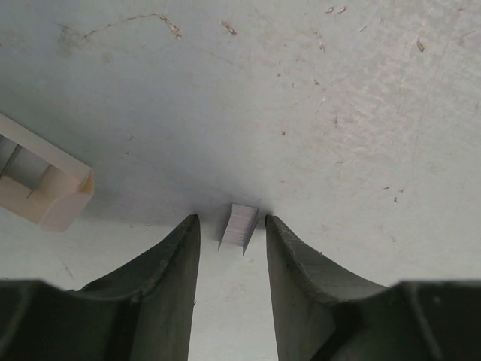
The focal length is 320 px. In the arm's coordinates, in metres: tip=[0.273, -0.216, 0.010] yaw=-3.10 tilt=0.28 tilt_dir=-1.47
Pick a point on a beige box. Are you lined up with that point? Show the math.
Beige box: pixel (53, 204)
Spot straight below the gripper: (232, 219)
Offset right in the image ≈ -0.066 m
Offset up in the image ≈ 0.025 m
Image right, in the arm's axes = (cos(yaw), sin(yaw)) = (cos(-3.10), sin(-3.10)) = (-0.999, -0.042)
Image up, in the arm's axes = (-sin(yaw), cos(yaw)) = (0.042, -0.999)
Move = offset right * image right + offset up * image up = -0.066 * (-0.999, -0.042) + 0.025 * (0.042, -0.999) = (0.067, -0.022) m
Target = tip + move = (0.273, -0.216) + (0.067, -0.022) = (0.340, -0.238) m
Length of the move = sqrt(0.067^2 + (-0.022)^2) = 0.071 m
Lined up (within 0.02 m)? 0.071 >= 0.02, so no
